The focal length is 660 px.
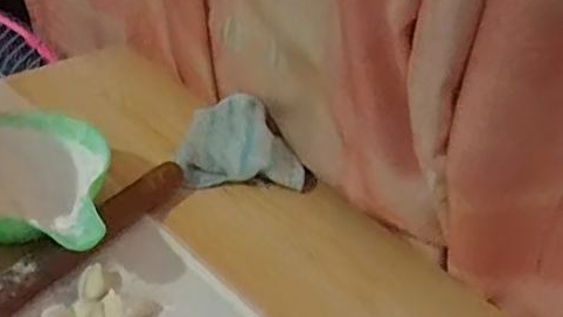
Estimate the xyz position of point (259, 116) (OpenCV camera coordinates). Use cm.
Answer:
(-2.1, -4.2, 66.0)

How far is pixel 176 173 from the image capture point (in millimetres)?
633

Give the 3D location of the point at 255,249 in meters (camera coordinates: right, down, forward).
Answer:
(-0.023, 0.081, 0.586)

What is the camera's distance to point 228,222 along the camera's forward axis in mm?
606

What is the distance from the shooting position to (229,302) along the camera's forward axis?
1.723ft

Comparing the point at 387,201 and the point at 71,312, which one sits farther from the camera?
the point at 387,201

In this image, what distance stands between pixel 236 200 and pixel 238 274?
0.09m

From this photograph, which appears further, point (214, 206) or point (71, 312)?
point (214, 206)

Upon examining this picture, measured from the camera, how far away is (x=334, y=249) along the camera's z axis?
59.4 cm

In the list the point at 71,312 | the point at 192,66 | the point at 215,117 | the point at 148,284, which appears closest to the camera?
the point at 71,312

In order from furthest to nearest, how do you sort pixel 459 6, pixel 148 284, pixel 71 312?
pixel 148 284 > pixel 71 312 > pixel 459 6

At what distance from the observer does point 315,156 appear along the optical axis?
660 millimetres

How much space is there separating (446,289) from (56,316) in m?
0.31

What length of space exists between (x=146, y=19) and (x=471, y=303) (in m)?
0.48

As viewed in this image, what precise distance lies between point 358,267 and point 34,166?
29.9cm

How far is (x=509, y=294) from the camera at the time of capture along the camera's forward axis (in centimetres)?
54.6

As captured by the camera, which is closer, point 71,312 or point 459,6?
point 459,6

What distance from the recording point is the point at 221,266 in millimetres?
564

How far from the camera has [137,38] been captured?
819 millimetres

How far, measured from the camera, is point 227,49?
0.69m

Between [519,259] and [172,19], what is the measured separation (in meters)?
0.45

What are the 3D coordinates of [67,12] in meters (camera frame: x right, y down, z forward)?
(-0.292, -0.199, 0.908)
